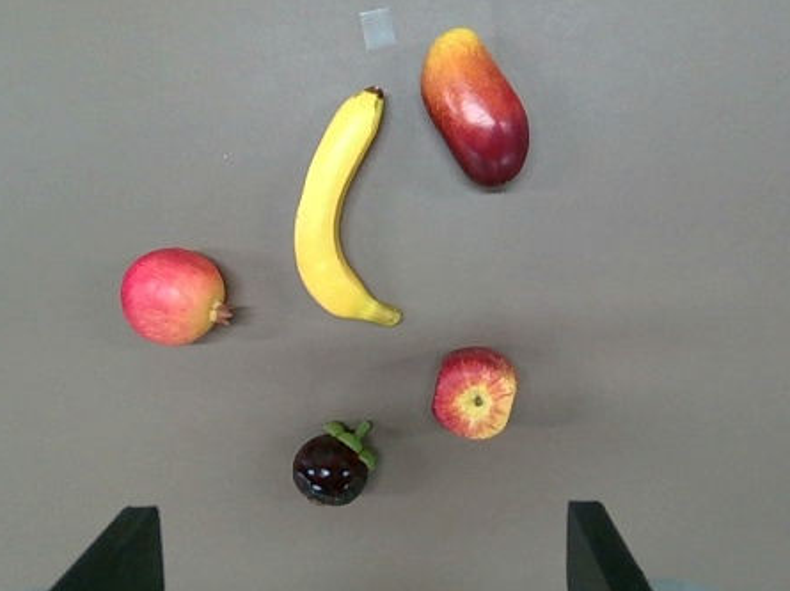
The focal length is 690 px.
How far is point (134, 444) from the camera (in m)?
0.609
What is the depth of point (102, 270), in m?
0.587
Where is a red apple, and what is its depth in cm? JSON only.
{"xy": [474, 389], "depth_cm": 52.3}
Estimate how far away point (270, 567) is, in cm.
61.8
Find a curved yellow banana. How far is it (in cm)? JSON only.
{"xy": [329, 277], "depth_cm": 54.4}
